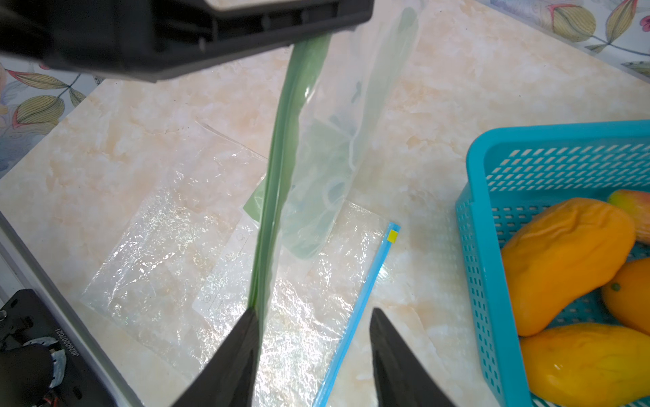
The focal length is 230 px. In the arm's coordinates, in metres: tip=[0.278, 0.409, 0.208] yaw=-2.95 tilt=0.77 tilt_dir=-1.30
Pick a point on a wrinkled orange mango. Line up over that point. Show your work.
Wrinkled orange mango: pixel (563, 256)
Where the gripper would land: (329, 290)
Gap right in the picture ≈ 0.211 m
Gap up in the picture ≈ 0.034 m
Picture right, in the arm's axes = (cos(yaw), sin(yaw)) = (cos(-2.95), sin(-2.95)) = (-0.982, -0.190)
Picture up, in the arm's axes = (-sin(yaw), cos(yaw)) = (0.190, -0.982)
Move = gap right * picture right + gap up * picture up = 0.211 * (-0.982, -0.190) + 0.034 * (0.190, -0.982) = (-0.201, -0.073) m
Target = tip + move = (0.278, 0.409) + (-0.201, -0.073) = (0.077, 0.336) m
Length of the move = sqrt((-0.201)^2 + (-0.073)^2) = 0.214 m
Lined up before moving (within 0.02 m)? 0.214 >= 0.02, so no
